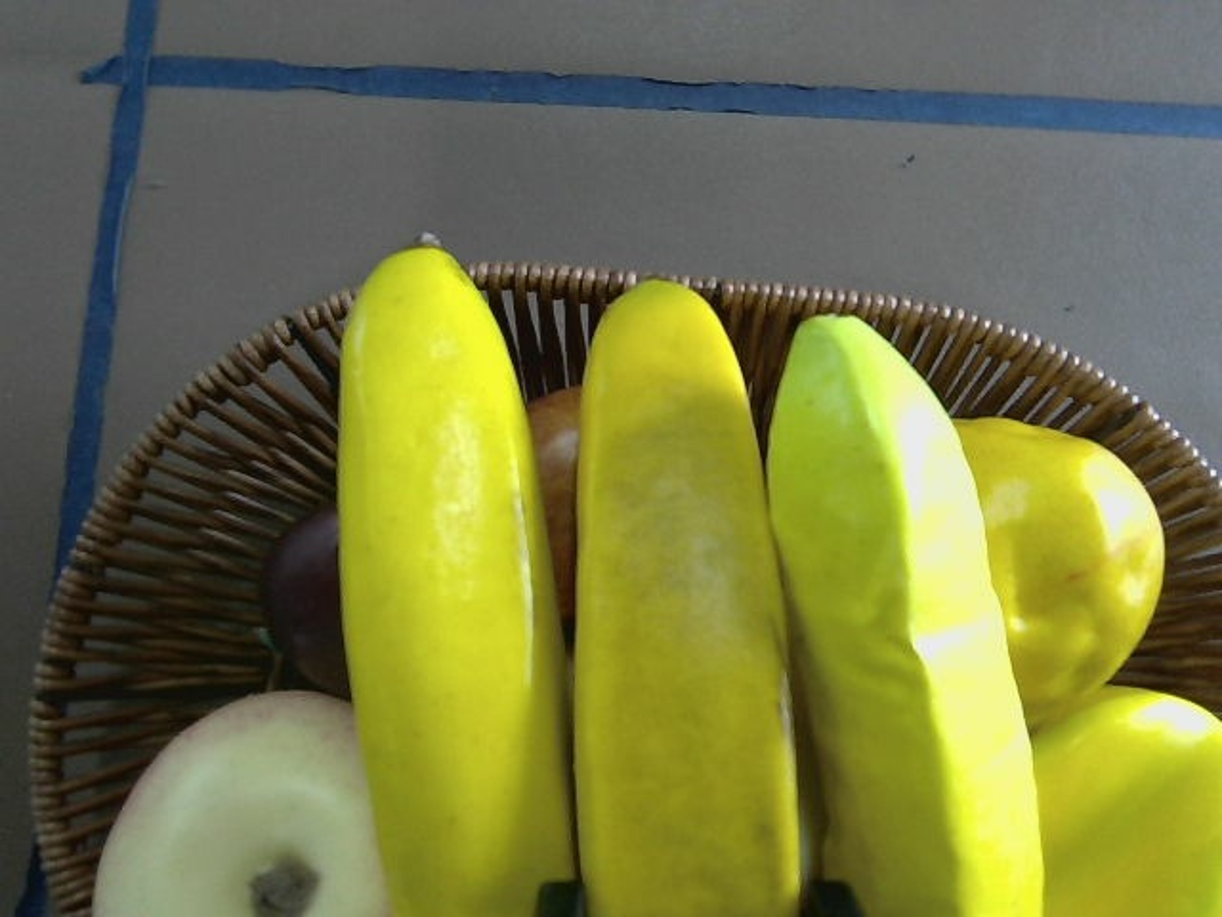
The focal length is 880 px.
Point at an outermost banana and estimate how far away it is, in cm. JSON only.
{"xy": [451, 625], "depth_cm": 15.5}
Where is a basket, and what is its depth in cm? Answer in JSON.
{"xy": [149, 640], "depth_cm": 23.4}
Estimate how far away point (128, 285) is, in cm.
27.3
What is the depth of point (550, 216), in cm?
27.0
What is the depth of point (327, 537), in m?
0.208
